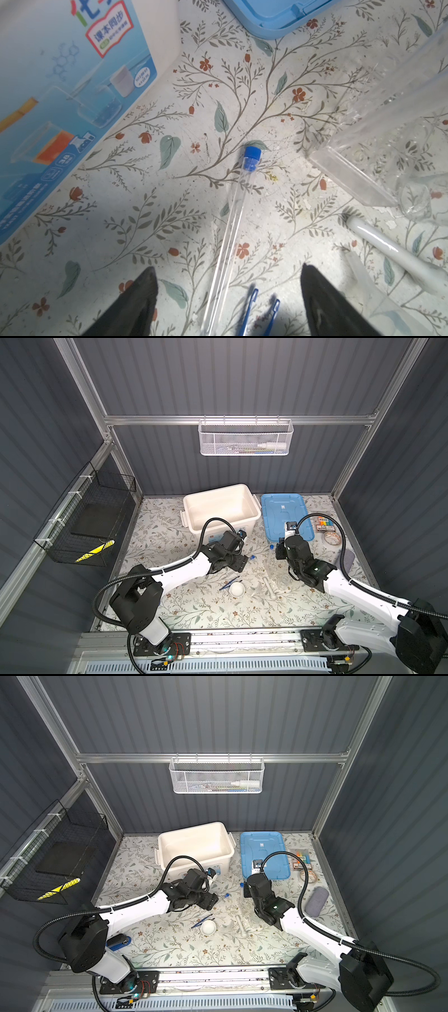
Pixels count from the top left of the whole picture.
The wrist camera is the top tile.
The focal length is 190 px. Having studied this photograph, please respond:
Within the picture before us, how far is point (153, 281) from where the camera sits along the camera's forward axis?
0.09 m

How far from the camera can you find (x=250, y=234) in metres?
0.18

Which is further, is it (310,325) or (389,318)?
(389,318)

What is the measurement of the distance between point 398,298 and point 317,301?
179mm

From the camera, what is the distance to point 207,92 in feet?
0.67

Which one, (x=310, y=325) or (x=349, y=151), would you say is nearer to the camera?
(x=310, y=325)

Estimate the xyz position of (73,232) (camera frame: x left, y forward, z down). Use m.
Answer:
(0.133, 0.175, 0.053)

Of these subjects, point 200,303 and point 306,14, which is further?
point 306,14

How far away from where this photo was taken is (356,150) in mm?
201

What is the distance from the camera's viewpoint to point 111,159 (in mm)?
187

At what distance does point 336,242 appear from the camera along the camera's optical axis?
0.612 feet

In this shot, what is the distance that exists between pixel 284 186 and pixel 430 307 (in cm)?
17.6

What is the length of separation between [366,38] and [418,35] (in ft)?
0.23

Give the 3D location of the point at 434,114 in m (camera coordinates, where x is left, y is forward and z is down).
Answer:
(-0.243, 0.215, -0.058)

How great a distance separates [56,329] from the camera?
16.3 centimetres

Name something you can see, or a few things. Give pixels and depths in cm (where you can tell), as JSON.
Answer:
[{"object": "dark blue tweezers", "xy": [247, 314], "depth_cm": 16.8}, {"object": "clear rack", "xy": [341, 170]}]

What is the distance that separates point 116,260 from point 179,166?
9.4cm

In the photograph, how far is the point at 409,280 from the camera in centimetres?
18.4
